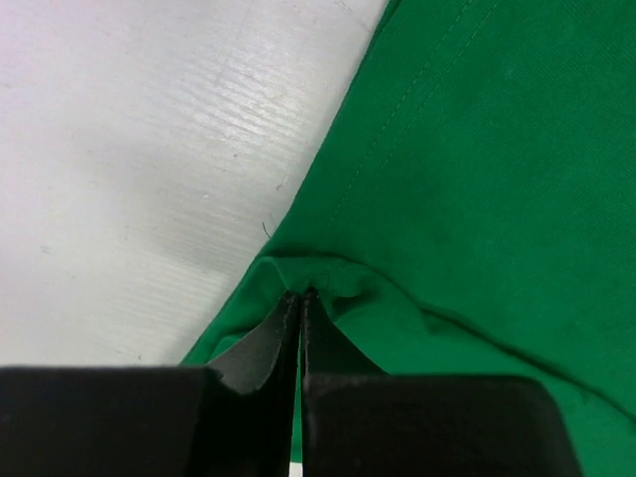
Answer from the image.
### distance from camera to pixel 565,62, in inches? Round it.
4 in

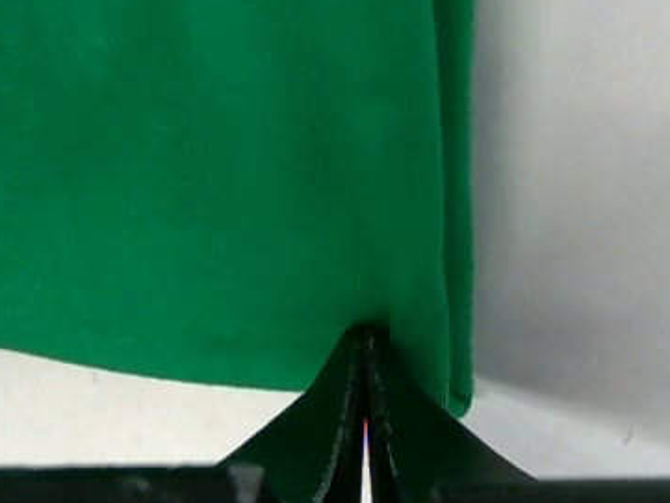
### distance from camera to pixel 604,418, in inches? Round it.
5 in

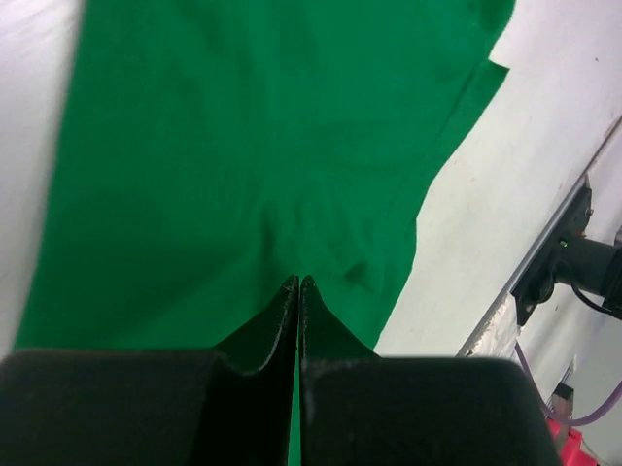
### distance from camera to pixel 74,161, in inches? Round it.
5 in

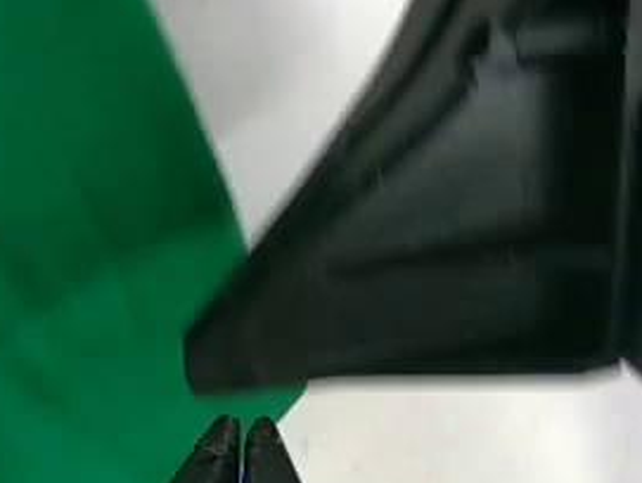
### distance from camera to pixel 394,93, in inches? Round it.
7 in

